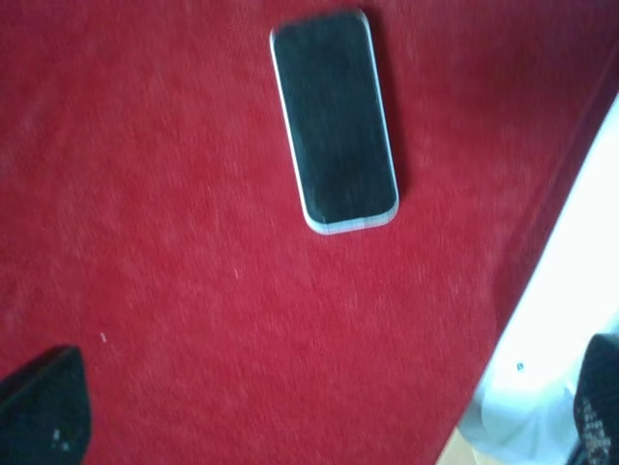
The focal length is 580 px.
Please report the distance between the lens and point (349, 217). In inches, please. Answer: The camera is 11.9in from point (349, 217).
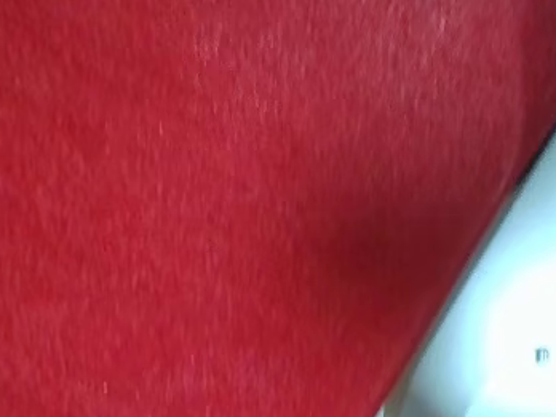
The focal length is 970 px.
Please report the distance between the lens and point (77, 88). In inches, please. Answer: The camera is 11.6in from point (77, 88).
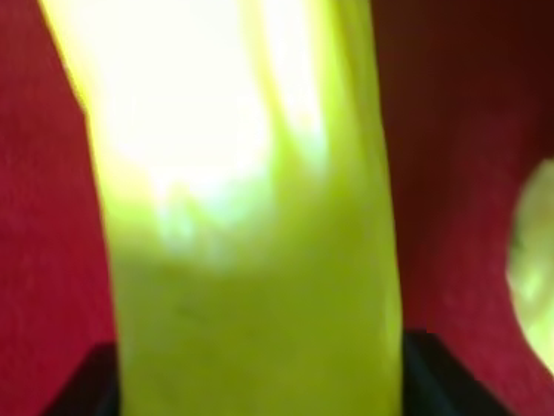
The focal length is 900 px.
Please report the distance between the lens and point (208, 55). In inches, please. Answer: The camera is 3.4in from point (208, 55).
